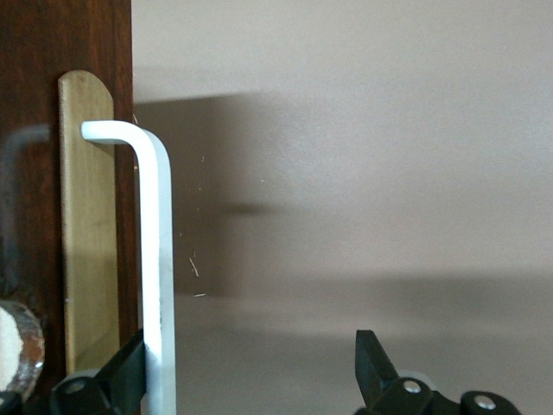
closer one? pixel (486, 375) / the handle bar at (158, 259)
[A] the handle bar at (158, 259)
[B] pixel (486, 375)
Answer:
A
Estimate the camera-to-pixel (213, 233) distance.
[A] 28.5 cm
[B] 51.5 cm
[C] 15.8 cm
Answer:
A
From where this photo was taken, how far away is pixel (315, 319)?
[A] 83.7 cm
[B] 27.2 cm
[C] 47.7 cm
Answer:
B
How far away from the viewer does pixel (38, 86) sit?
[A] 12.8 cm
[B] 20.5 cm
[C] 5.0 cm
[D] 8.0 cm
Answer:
A
